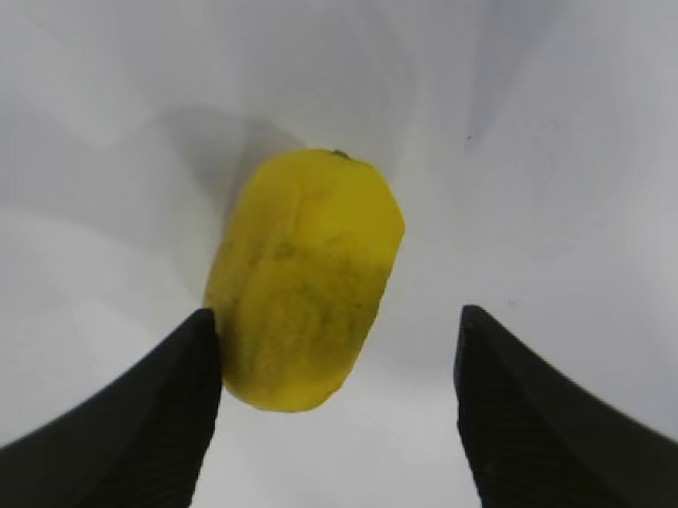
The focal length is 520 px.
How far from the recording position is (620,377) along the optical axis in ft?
0.623

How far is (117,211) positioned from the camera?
144 millimetres

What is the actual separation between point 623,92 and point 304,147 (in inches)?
3.97

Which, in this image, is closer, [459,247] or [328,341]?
[328,341]

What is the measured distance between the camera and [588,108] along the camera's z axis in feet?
0.531

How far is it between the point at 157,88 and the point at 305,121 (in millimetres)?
40

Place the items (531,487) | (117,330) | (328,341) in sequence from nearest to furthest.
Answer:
(531,487)
(328,341)
(117,330)

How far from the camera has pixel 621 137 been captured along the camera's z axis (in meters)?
0.166

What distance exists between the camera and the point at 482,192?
0.532 ft

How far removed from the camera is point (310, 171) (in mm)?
123

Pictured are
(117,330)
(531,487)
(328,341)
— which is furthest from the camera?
(117,330)

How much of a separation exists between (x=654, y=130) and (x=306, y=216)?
12.3 cm

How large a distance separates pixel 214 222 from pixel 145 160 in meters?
0.025

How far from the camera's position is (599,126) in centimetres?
16.4

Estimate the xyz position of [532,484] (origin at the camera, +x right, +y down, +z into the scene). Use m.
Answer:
(0.029, 0.038, 0.080)

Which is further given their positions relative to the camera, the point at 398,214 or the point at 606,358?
the point at 606,358

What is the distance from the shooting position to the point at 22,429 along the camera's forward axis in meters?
0.154

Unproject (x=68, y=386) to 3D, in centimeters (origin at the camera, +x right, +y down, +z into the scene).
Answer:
(-8.0, 4.5, 15.3)

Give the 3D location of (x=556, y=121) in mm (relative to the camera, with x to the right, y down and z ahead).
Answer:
(66, -35, 161)

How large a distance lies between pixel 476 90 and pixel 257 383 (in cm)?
10.3

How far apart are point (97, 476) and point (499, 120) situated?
138mm

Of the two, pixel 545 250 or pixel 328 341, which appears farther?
pixel 545 250

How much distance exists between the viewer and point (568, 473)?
68 mm
